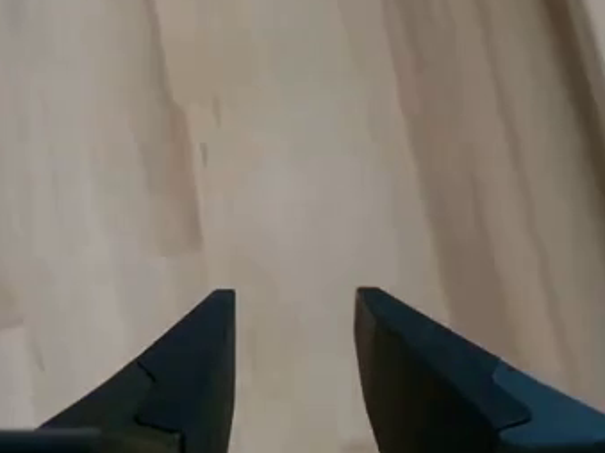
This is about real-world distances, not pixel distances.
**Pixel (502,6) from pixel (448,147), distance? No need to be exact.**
About 8 centimeters, straight-line.

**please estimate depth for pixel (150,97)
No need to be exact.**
Looks like 28 centimeters.

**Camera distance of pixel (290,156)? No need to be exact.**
29 centimeters.

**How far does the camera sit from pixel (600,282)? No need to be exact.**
About 30 centimeters from the camera.

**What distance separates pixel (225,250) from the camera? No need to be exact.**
The camera is 28 centimeters from pixel (225,250).

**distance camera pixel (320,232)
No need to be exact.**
29 centimeters.

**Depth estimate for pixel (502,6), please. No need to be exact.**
Close to 30 centimeters.

